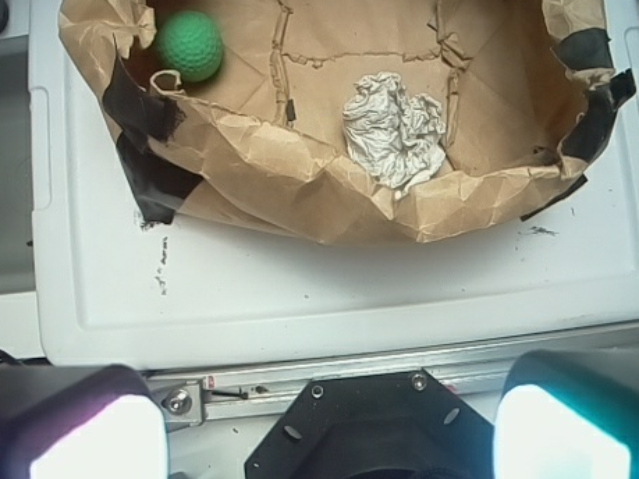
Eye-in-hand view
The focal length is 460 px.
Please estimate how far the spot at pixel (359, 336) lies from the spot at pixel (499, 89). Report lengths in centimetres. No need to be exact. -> 18
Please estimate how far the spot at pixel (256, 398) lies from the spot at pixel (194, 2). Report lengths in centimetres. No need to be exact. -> 26
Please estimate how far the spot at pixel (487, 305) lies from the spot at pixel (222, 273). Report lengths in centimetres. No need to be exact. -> 17
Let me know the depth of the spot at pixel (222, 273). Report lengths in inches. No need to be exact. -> 11
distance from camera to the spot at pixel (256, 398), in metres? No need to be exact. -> 0.29
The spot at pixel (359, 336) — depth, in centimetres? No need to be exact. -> 29
